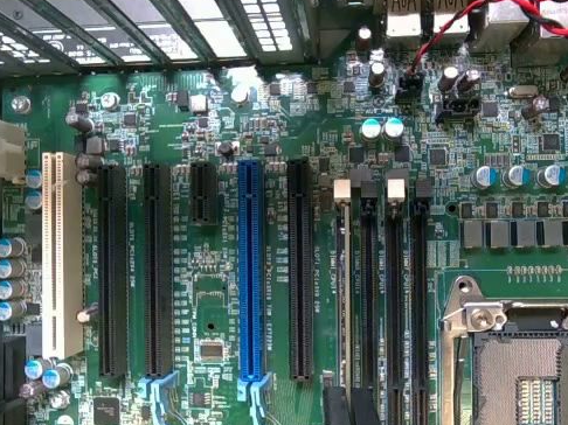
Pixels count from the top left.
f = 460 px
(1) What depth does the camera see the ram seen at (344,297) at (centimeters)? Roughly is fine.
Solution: Around 18 centimeters
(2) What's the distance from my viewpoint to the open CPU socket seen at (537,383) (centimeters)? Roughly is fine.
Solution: Around 18 centimeters
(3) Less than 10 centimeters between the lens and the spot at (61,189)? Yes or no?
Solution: No
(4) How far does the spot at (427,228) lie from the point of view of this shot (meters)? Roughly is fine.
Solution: Around 0.19 meters
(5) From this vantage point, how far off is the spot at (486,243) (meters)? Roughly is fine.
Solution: Around 0.18 meters
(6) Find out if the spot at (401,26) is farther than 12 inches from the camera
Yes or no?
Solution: No
